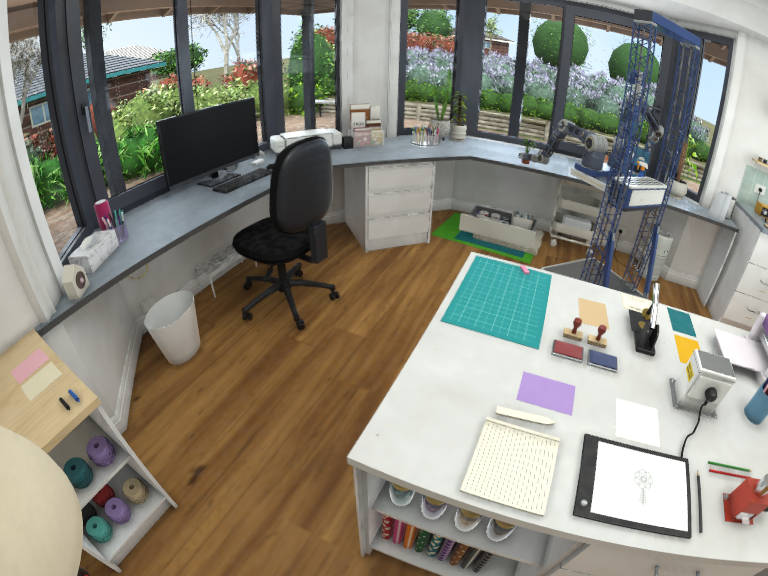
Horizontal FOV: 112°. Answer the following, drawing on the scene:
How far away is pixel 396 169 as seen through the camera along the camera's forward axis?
110.01 inches

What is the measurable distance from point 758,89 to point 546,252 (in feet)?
7.897

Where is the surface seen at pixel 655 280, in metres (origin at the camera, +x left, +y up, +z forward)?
(-2.381, 0.066, 2.871)

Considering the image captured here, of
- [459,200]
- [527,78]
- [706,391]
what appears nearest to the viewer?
[706,391]

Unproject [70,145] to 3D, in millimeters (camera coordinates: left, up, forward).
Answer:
(1619, 736, 1476)

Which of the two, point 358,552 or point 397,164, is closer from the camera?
point 358,552

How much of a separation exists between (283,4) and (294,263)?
160.94 inches

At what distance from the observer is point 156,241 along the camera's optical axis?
65.07 inches

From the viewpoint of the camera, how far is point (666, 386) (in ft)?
2.934

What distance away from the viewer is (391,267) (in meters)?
2.923

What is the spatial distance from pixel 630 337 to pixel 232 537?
5.295 feet

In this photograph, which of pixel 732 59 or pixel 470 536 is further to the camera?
pixel 732 59

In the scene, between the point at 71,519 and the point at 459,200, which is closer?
the point at 71,519

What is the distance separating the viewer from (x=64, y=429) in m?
0.777

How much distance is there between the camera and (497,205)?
144.66 inches

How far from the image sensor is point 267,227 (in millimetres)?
2295

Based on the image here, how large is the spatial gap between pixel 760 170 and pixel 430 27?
31052 mm

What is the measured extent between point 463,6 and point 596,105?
7008 millimetres

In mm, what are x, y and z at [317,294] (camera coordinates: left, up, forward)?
(448, -44, 2617)

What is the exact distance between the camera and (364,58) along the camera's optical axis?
2.867 metres

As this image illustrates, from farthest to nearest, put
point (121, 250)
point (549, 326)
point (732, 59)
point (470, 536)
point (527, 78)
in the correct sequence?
point (527, 78) > point (732, 59) > point (121, 250) > point (549, 326) > point (470, 536)

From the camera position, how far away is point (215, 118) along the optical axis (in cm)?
216.0

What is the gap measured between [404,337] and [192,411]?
1.252 m
